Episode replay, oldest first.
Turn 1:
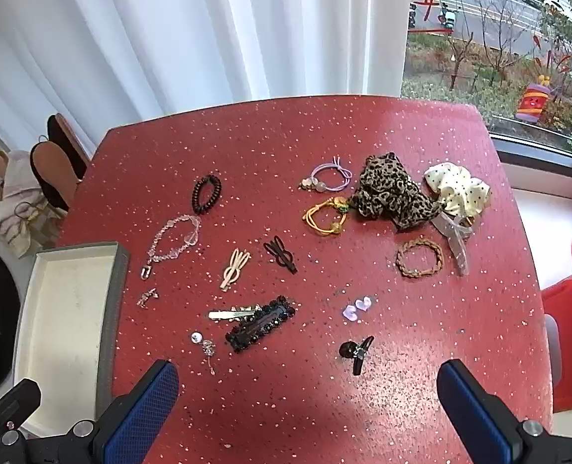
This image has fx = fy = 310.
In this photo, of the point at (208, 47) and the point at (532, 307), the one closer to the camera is the point at (532, 307).
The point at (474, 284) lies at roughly 31.3 cm from the camera.
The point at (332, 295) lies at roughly 33.3 cm from the camera.
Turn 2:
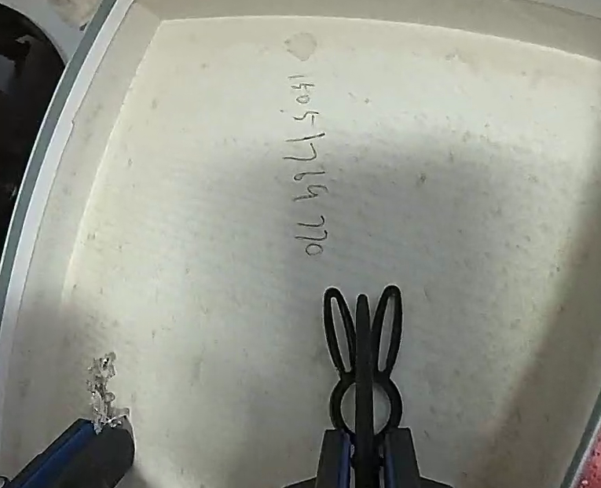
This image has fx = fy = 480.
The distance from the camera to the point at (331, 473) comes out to 9.0 cm.
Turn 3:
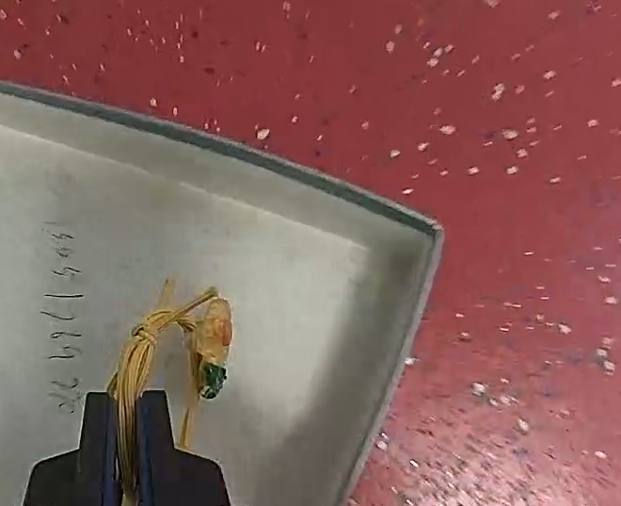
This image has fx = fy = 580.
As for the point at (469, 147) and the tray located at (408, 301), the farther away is the point at (469, 147).
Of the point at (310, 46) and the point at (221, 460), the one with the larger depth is the point at (310, 46).
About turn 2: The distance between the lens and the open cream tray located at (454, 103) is 13.0 cm.
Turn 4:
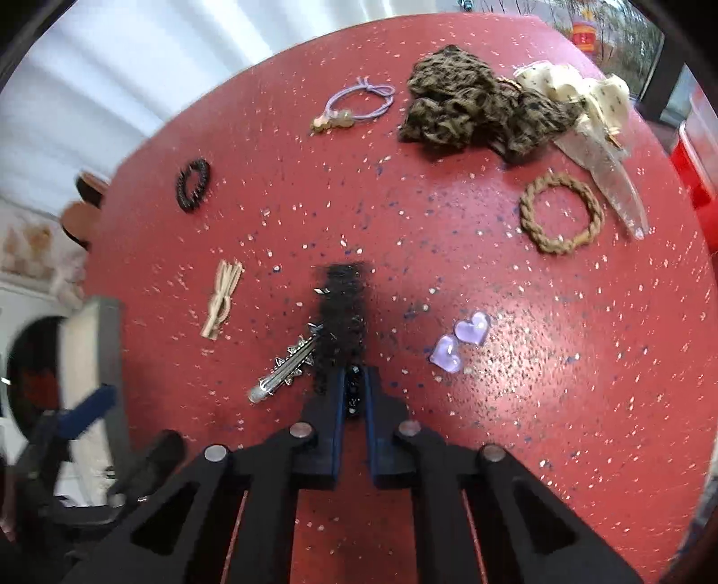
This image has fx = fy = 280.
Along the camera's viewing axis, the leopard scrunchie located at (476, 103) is 10.6 cm out.
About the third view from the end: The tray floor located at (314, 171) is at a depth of 14.7 cm.
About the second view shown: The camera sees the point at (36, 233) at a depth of 18.6 cm.
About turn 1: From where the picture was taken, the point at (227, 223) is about 40.0 cm away.
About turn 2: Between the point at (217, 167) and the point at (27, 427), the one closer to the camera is the point at (217, 167).
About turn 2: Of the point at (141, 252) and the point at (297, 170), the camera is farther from the point at (141, 252).
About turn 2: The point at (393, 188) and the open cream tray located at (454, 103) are 3.1 cm apart.
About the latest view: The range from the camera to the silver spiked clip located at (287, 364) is 14.3 cm.
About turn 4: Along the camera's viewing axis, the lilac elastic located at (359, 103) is 16.7 cm out.
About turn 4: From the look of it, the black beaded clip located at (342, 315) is 13.5 cm from the camera.
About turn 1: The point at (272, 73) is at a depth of 58.0 cm.
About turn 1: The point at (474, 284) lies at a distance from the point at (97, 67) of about 83.5 cm.
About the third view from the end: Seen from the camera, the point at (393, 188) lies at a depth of 13.3 cm.
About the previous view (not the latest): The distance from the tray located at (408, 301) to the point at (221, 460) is 7.0 cm.
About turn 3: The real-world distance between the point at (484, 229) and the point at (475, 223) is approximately 0.3 cm.
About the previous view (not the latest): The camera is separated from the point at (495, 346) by 17.5 cm.
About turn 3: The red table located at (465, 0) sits 20.4 cm from the camera.
